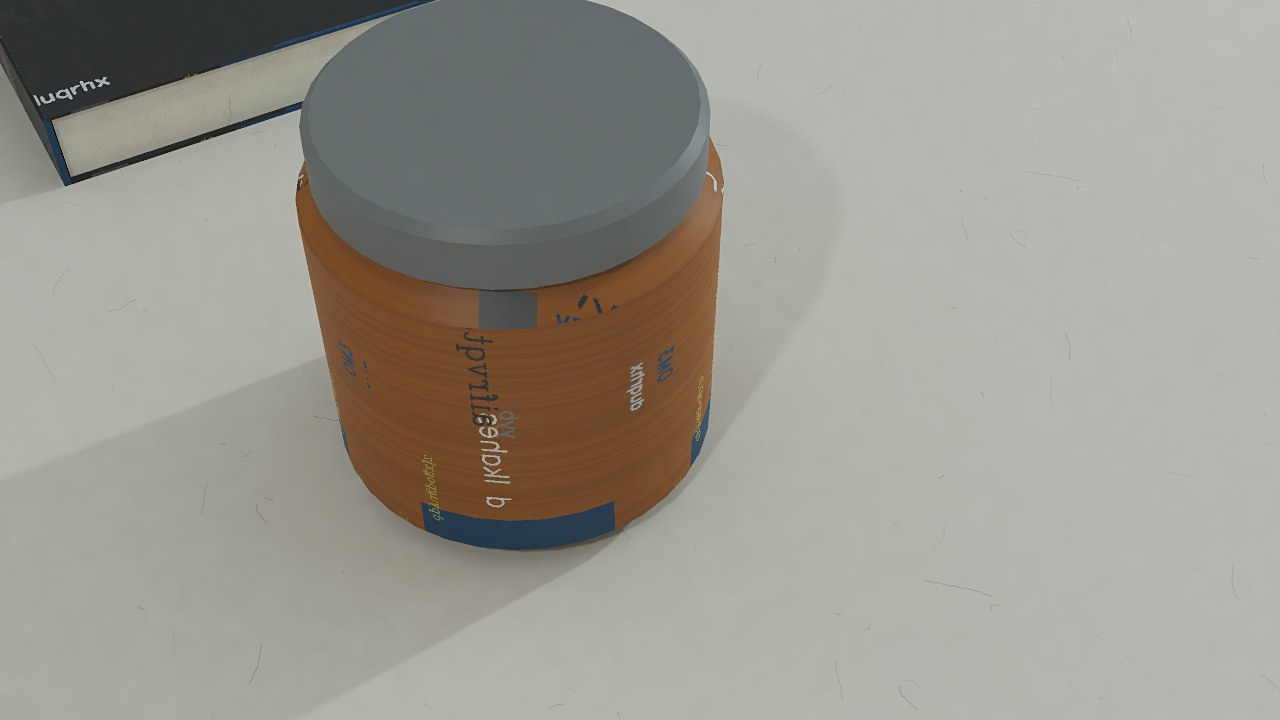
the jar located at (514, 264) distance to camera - 27 centimetres.
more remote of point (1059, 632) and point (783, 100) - Point (783, 100).
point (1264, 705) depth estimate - 31 centimetres.
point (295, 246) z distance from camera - 41 centimetres.
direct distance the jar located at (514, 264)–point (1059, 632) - 15 centimetres.
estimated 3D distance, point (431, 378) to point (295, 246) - 13 centimetres.
